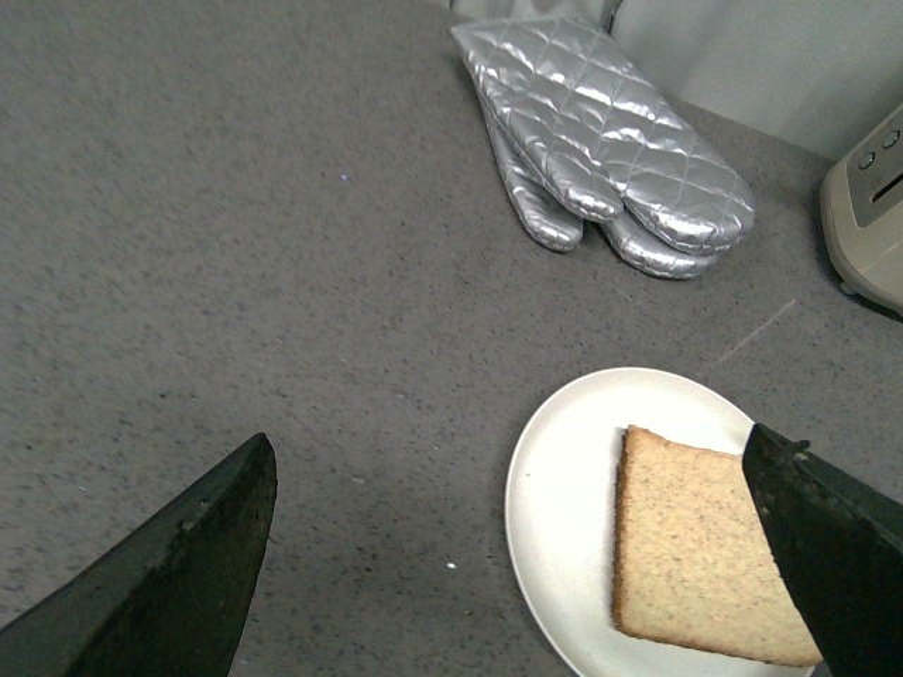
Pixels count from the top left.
- the bread vertical misalignment, end effector frame: 17.8 centimeters down
- side shift to align with the bread: 11.5 centimeters right
- end effector tip to the plate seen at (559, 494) distance: 22.3 centimeters
- the bread z distance from camera: 28.4 centimeters
